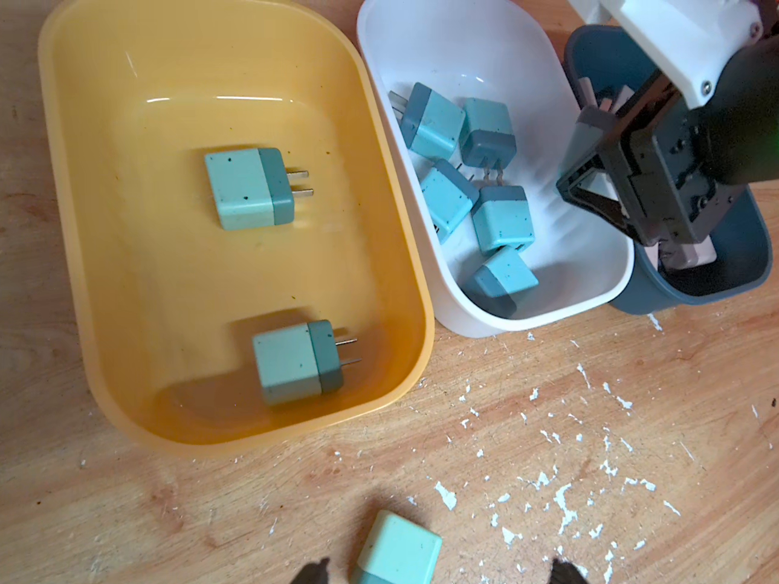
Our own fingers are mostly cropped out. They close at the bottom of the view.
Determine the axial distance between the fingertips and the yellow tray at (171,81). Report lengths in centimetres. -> 25.1 centimetres in the pointing direction.
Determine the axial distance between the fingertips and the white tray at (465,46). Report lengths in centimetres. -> 33.9 centimetres in the pointing direction.
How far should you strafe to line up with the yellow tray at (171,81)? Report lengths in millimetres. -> 173 millimetres to the left, approximately.
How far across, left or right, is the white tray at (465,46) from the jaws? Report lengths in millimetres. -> Estimate: 26 millimetres to the right.
